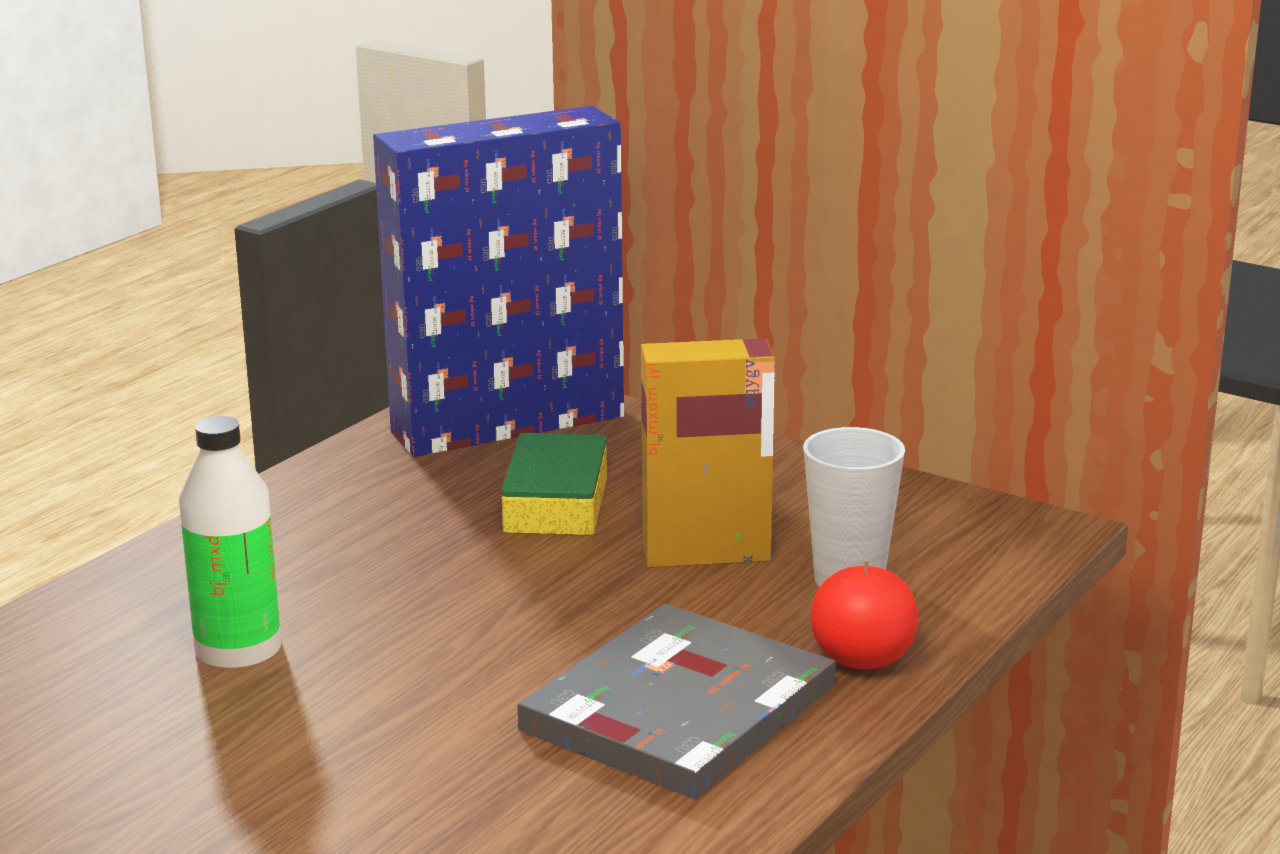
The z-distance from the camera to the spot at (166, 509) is 11.2 ft.
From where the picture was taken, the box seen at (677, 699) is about 4.7 ft away.
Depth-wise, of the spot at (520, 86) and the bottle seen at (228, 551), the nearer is the bottle seen at (228, 551).
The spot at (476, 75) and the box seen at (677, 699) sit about 10.4 ft from each other.
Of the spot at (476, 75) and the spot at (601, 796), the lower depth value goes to the spot at (601, 796).
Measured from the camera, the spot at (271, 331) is 9.2 ft away.
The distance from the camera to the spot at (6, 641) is 5.1 ft.
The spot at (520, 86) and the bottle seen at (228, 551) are 12.4 ft apart.
